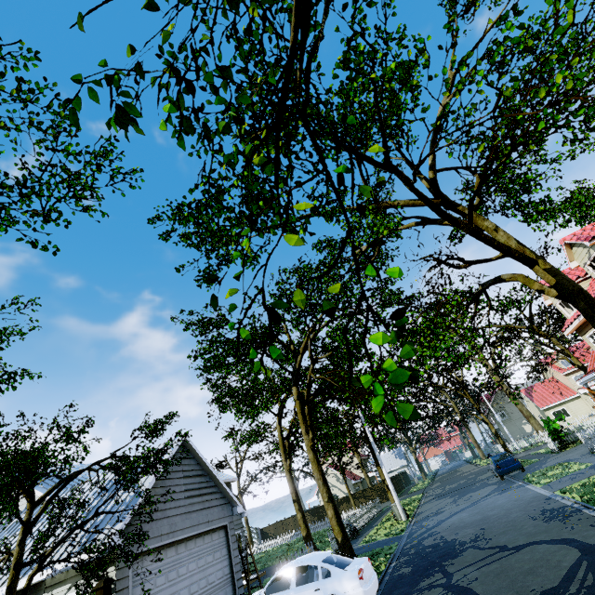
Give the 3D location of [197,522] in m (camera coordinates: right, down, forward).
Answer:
(-4.02, 9.04, 11.98)

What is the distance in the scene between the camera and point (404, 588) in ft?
28.3

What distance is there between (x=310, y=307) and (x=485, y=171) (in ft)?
22.0

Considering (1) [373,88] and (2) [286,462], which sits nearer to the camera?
(1) [373,88]

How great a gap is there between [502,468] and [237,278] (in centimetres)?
2633

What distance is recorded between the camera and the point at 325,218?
7250 millimetres

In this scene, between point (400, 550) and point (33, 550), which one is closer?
point (33, 550)

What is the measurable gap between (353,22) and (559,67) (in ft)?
18.1

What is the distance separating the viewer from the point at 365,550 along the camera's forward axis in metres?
14.9

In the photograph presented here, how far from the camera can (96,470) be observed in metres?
11.0

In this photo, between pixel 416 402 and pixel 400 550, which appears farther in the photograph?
pixel 416 402

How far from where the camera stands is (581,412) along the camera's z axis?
136ft

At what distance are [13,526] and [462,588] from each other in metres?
18.7

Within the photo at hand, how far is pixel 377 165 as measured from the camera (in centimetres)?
718

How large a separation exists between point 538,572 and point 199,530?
438 inches

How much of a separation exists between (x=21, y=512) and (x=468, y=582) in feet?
65.9

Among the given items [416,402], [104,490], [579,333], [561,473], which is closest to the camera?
[104,490]

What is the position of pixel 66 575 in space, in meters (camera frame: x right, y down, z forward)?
(-7.21, 8.69, 9.29)

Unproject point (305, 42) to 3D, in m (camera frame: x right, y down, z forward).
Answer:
(0.10, -3.36, 3.91)

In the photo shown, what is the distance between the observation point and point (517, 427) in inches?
2248

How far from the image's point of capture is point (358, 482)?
47.8m

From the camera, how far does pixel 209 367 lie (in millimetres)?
27031

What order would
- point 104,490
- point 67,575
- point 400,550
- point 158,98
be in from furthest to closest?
point 400,550, point 104,490, point 67,575, point 158,98
